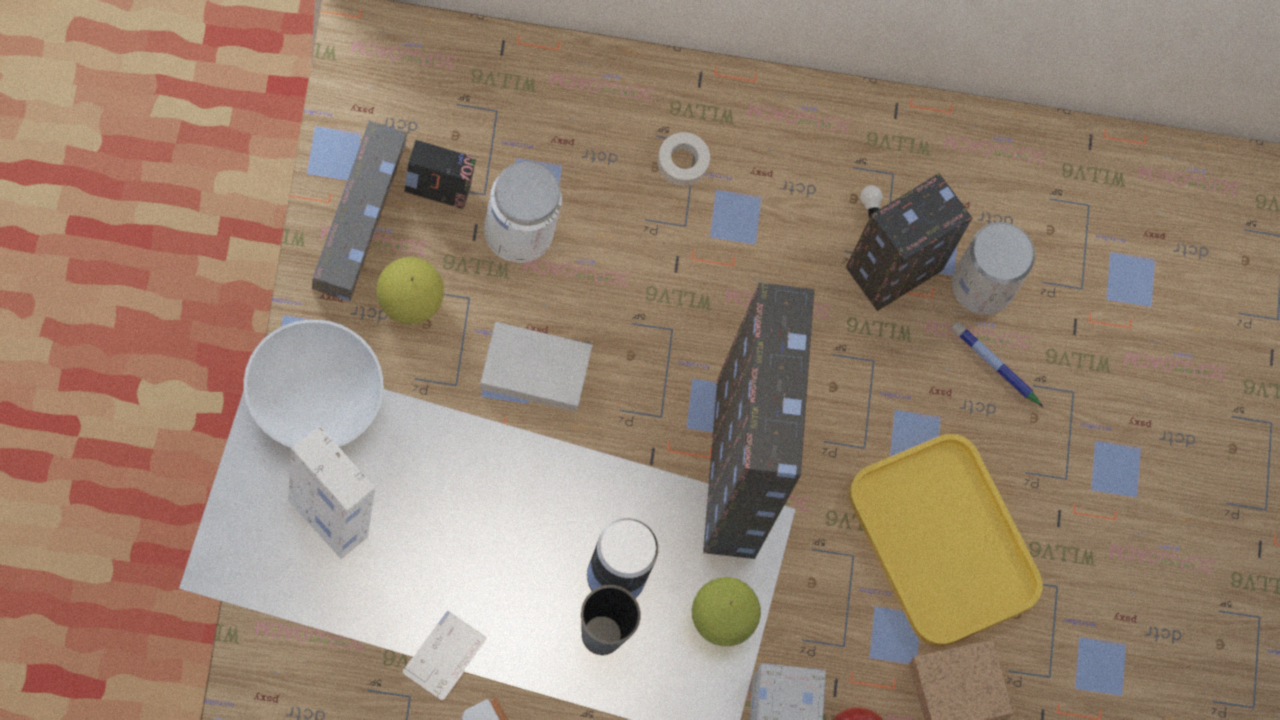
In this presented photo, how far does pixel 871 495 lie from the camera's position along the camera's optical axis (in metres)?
3.80

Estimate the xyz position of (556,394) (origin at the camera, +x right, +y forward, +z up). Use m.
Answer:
(-0.092, 3.778, -0.038)

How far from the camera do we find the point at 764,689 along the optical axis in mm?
3651

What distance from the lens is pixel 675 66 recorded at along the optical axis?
12.955 feet

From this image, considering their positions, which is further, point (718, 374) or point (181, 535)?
point (181, 535)

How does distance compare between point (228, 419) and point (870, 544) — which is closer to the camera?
point (870, 544)

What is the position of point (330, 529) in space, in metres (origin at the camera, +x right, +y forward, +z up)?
(-0.331, 3.653, -0.181)

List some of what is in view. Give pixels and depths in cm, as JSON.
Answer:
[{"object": "marker", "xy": [995, 362], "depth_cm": 386.2}, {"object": "cup", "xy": [608, 619], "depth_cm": 371.9}]

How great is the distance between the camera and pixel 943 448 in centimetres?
383.0

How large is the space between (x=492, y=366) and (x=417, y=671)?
0.35 metres

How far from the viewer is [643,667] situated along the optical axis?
3.71m

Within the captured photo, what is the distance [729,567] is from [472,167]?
526 millimetres

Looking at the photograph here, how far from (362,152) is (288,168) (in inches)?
32.73

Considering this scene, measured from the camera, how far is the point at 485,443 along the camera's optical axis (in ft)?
12.38

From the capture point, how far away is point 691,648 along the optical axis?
372.4cm

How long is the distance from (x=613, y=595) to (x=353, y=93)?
2.203ft

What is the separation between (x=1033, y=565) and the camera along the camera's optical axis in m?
3.79
